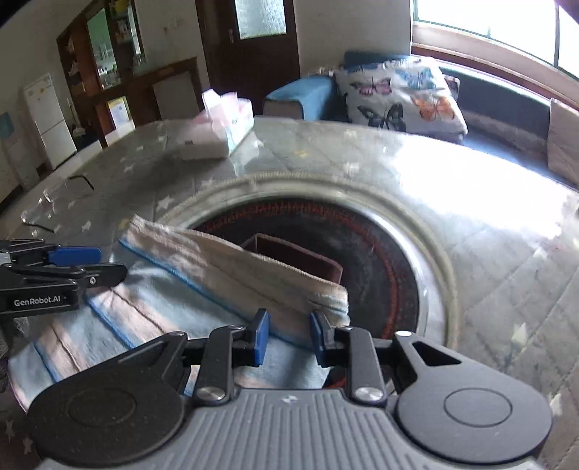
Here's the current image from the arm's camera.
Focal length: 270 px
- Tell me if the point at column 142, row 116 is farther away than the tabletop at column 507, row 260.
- yes
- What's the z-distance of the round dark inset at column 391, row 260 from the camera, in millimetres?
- I'd say 211 millimetres.
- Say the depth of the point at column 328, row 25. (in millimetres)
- 1273 millimetres, roughly.
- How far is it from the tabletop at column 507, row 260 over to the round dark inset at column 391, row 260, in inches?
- Best guess: 4.7 inches.
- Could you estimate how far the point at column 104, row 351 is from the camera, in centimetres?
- Approximately 14.4 centimetres.
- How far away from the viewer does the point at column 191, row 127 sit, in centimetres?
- Maybe 34.4 centimetres.
